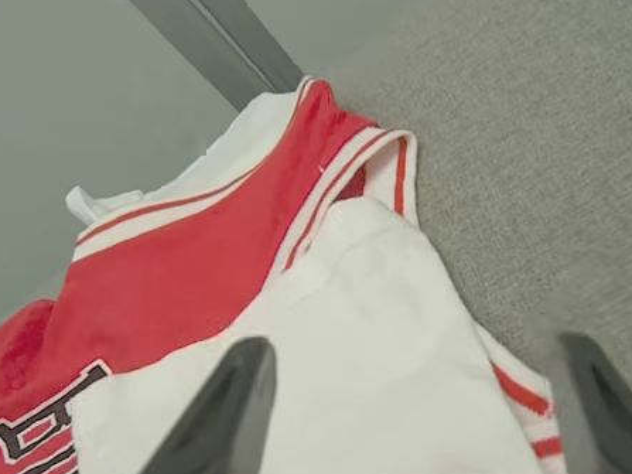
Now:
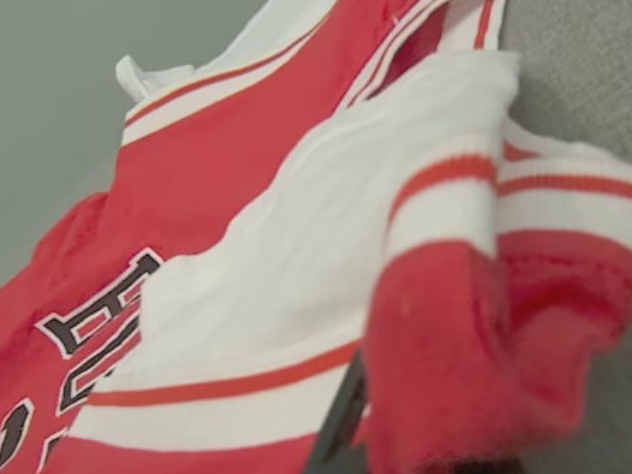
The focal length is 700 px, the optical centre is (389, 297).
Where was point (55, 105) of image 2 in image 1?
out of view
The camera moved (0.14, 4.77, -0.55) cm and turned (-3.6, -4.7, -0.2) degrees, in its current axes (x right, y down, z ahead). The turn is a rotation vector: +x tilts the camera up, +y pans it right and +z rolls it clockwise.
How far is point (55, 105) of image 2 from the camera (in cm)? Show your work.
Same point in image 1: out of view, so can't triangulate
Estimated depth ≈ 64.3 cm
